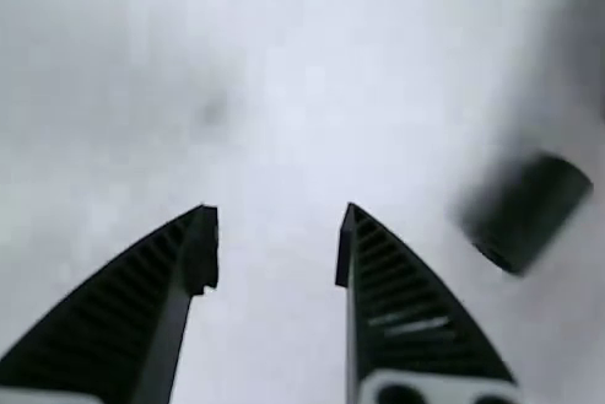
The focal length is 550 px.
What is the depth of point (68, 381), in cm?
8.2
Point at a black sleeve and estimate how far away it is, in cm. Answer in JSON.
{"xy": [528, 211], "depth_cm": 17.5}
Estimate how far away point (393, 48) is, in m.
0.183
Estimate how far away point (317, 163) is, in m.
0.175
